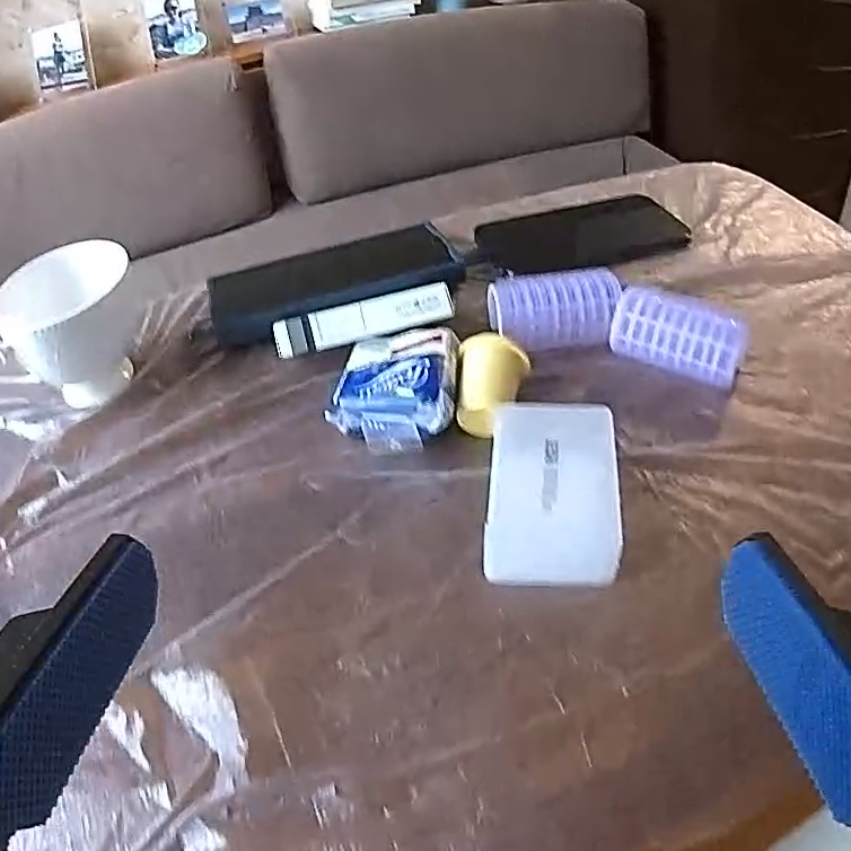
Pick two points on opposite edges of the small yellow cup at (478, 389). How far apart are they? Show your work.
Real span ≈ 4.7 cm
Endpoints: (460, 427), (505, 338)
Span in pixels = sqrt((505 - 460)^2 + (427 - 338)^2) = 100 px
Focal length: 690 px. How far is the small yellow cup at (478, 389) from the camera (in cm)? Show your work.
Distance from the camera = focal length * real span / span in pixels = 690 * 4.7 / 100 = 32.4 cm
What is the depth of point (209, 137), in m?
1.24
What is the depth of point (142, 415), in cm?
34.0
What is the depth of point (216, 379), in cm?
35.9
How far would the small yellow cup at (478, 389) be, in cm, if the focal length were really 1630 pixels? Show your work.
Distance from the camera = focal length * real span / span in pixels = 1630 * 4.7 / 100 = 76.6 cm
